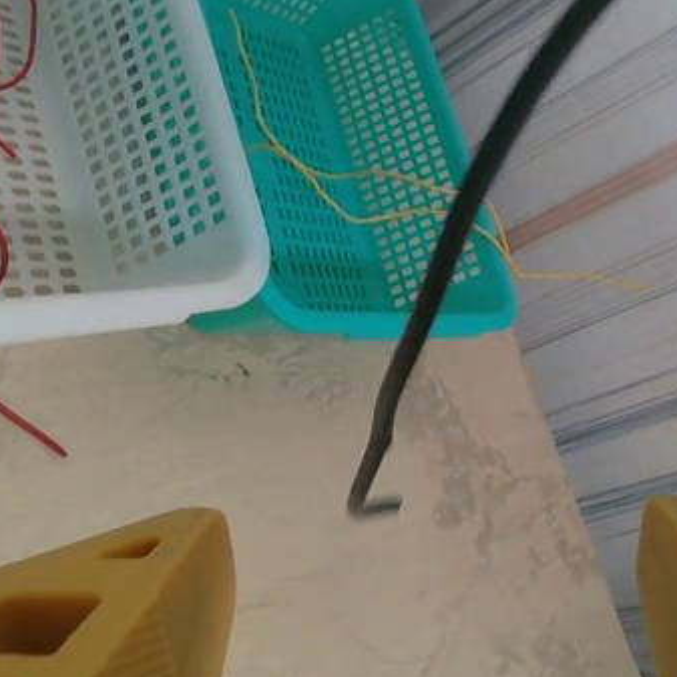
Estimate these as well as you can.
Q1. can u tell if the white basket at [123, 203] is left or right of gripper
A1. Easy: left.

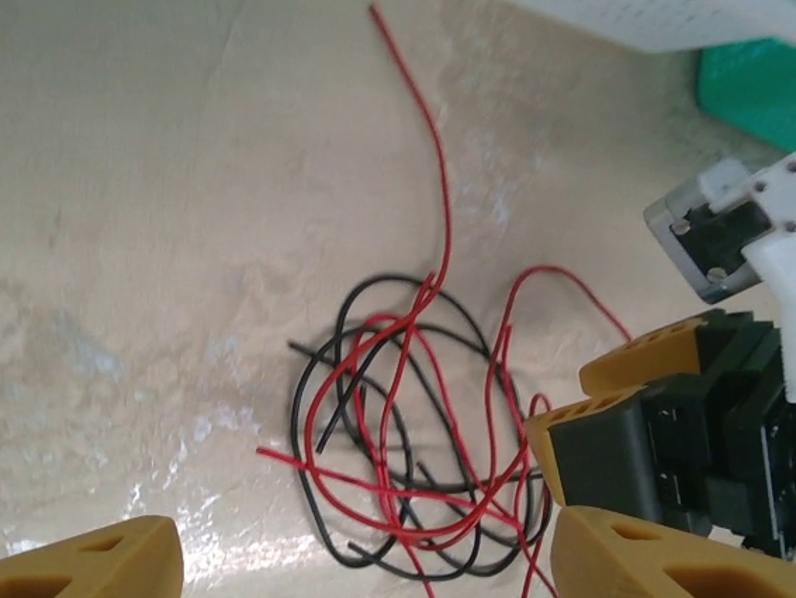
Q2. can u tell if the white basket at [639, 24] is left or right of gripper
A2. Easy: right.

